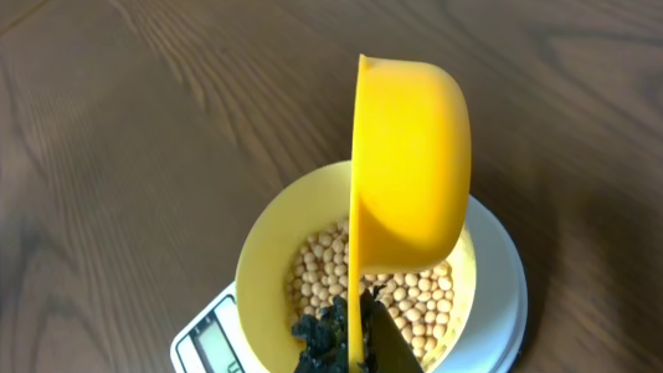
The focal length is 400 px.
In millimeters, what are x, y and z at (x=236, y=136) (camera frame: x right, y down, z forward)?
(-90, -47, 385)

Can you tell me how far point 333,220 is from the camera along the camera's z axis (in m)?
0.247

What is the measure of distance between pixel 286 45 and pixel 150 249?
0.800ft

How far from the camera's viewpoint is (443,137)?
0.333ft

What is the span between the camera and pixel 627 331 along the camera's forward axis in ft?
0.690

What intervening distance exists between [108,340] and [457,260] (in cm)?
27.8

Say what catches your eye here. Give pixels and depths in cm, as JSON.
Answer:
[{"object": "yellow scoop", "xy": [411, 158], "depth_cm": 9.9}]

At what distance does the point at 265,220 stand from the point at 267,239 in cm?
1.1

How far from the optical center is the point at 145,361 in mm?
297

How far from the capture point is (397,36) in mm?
382

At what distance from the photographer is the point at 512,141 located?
0.290 m

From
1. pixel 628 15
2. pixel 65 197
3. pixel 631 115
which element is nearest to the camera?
pixel 631 115

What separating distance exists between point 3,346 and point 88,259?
97mm

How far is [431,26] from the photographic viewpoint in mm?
374

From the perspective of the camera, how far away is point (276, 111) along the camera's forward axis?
38.5 centimetres

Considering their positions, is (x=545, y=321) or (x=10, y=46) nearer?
(x=545, y=321)

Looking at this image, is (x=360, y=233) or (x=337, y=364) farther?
(x=360, y=233)

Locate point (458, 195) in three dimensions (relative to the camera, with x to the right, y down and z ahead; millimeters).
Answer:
(33, 2, 103)
